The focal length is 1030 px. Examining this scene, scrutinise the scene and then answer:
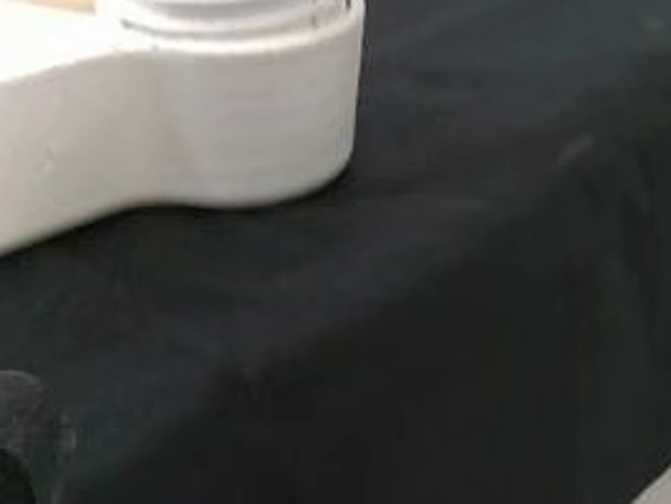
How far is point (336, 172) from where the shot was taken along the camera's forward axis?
276 millimetres

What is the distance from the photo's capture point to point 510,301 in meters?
0.260

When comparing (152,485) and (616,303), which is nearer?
(152,485)

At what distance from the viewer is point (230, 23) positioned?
0.245 metres

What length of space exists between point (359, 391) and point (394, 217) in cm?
5.1

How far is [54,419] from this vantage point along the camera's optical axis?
3.91 inches

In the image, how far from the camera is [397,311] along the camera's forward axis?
0.237 m

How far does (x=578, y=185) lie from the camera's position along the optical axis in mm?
279

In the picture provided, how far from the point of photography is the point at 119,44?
0.804ft

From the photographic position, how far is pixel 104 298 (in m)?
0.230

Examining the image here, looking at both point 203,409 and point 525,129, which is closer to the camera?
point 203,409

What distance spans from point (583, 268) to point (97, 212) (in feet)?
0.424

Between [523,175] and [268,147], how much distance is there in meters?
0.070

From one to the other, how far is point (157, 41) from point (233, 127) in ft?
0.089

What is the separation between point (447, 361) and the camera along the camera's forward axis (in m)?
0.247

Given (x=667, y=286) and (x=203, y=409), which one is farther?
(x=667, y=286)

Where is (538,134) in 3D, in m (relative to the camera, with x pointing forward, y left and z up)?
(0.293, -0.057, 0.033)

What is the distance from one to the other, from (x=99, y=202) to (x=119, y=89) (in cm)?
2.8

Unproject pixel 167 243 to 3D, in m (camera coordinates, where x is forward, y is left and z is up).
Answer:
(0.249, 0.040, 0.002)

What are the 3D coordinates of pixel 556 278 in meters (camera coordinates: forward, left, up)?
(0.272, -0.058, -0.007)
